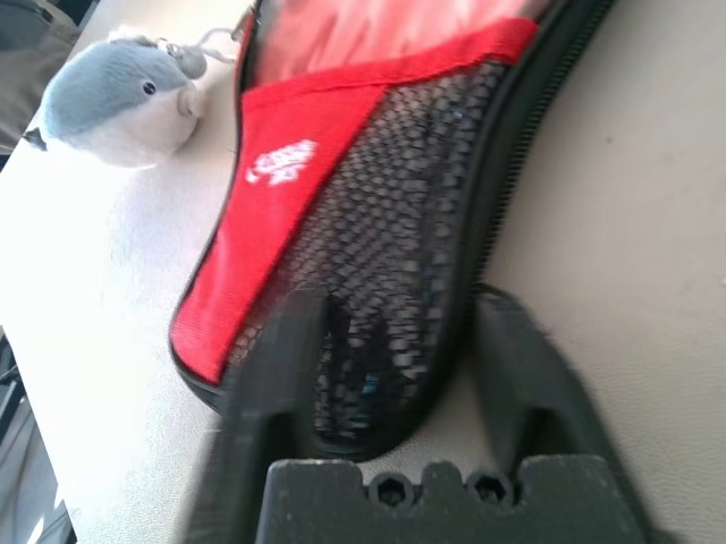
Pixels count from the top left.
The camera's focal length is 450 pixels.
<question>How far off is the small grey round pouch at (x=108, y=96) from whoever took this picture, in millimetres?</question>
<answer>Approximately 222 mm.</answer>
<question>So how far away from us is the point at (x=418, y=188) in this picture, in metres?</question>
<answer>Depth: 0.107 m.</answer>
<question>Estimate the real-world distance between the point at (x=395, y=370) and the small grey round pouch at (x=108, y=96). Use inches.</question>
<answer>Straight line: 8.4 in.</answer>
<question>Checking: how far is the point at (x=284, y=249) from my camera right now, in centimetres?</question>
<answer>The point at (x=284, y=249) sits about 12.2 cm away.</answer>
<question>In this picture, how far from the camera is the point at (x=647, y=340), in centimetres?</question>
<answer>About 9.6 cm.</answer>
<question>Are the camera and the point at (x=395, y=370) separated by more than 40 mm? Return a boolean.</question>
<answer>true</answer>
